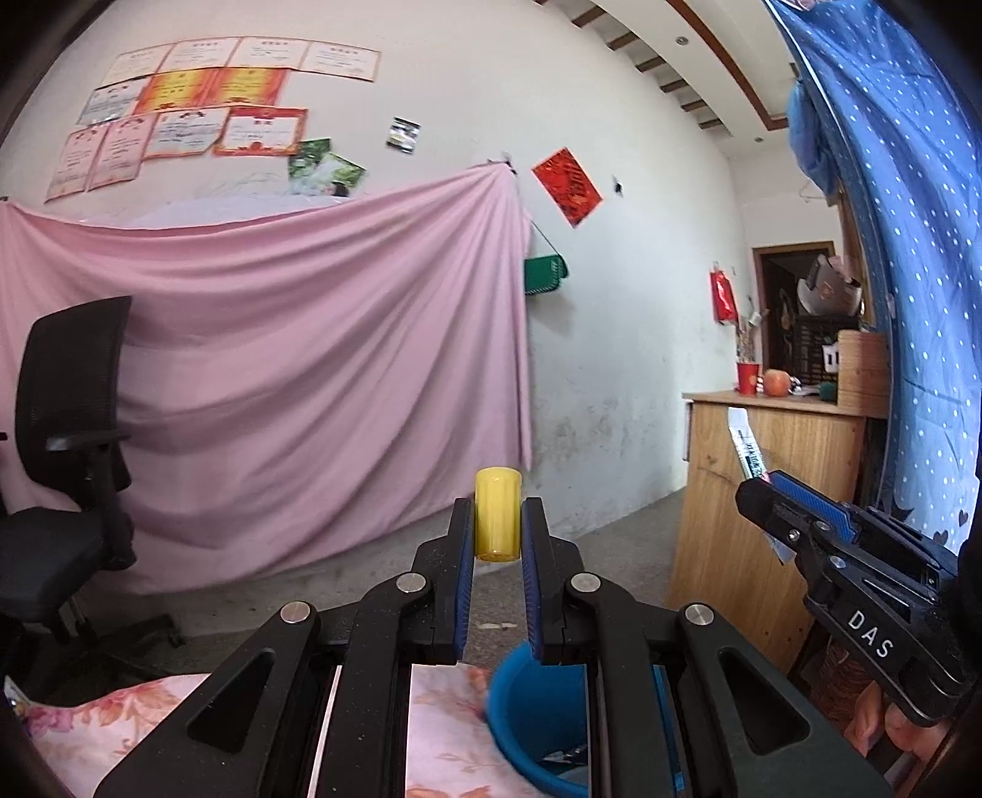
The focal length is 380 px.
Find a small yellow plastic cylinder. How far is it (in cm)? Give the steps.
Location: (498, 516)
Edges: (498, 466), (498, 562)
Apparent size = 562 - 466 = 96 px
Actual size ≈ 3.0 cm
Depth = focal length · actual size / apparent size = 380 · 3.0 / 96 = 11.9 cm
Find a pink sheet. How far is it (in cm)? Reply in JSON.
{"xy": [307, 381], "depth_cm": 89.8}
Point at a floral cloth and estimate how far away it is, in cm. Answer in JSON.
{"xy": [448, 725], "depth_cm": 22.5}
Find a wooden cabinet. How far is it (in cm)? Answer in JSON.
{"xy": [716, 532], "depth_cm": 69.3}
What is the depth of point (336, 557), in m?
1.023
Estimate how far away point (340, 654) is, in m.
0.062
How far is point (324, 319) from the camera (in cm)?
91.8
